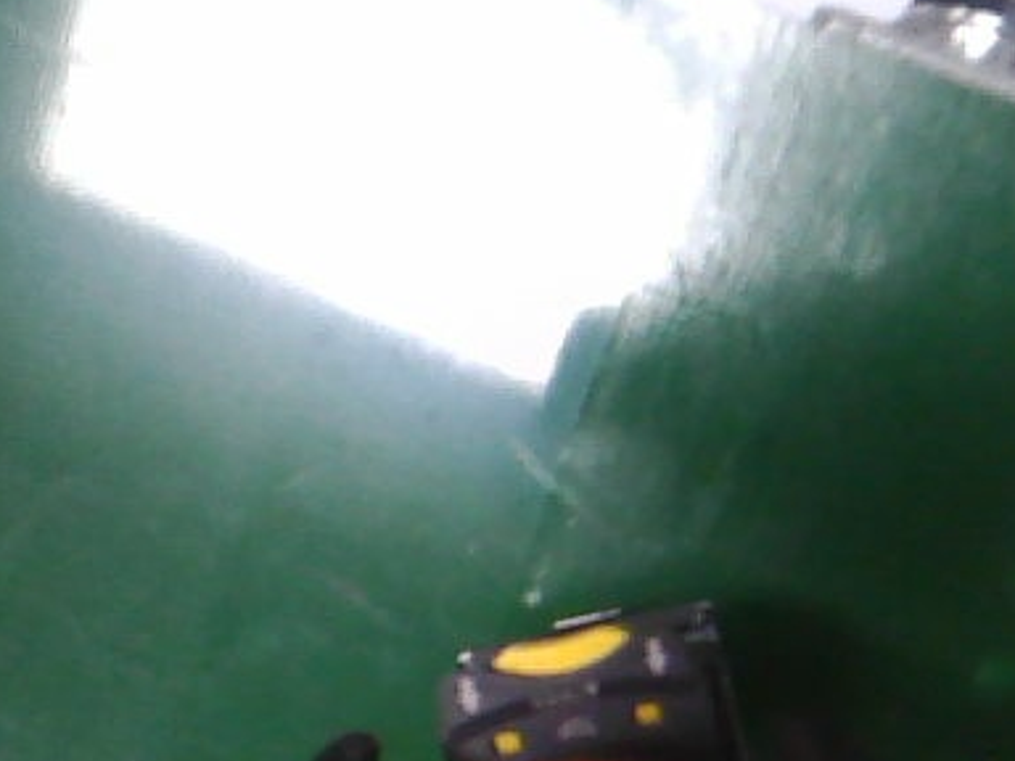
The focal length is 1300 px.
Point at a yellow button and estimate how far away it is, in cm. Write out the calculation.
Location: (574, 651)
Endpoints: (499, 669), (628, 638)
Apparent size = sqrt((628 - 499)^2 + (669 - 638)^2) = 133 px
True size: about 1.1 cm
Distance = focal length * true size / apparent size = 1300 * 1.1 / 133 = 10.8 cm
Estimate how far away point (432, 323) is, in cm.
17.1
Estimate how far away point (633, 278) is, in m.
0.168
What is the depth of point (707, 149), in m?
0.165
